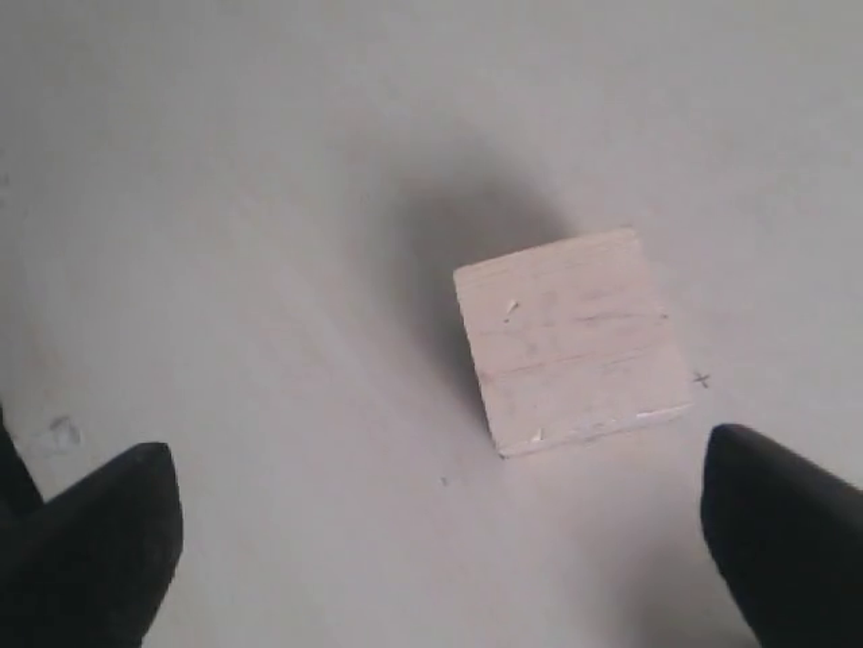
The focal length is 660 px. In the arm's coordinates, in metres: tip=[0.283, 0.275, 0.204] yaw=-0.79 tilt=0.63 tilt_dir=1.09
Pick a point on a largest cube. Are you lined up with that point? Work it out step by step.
Largest cube: at (567, 339)
Spot straight below the gripper: (519, 468)
Error right in the image ≈ 0.025 m
Error up in the image ≈ 0.052 m
Image right, in the arm's axes = (cos(yaw), sin(yaw)) = (cos(-0.79), sin(-0.79)) = (0.704, -0.710)
Image up, in the arm's axes = (-sin(yaw), cos(yaw)) = (0.710, 0.704)
Move = error right × image right + error up × image up = 0.025 × (0.704, -0.710) + 0.052 × (0.710, 0.704) = (0.055, 0.019) m
Target = tip + move = (0.283, 0.275) + (0.055, 0.019) = (0.338, 0.294) m
Distance to move = √(0.055² + 0.019²) = 0.058 m
Lined up (within 0.02 m)? 0.058 ≥ 0.02, so no
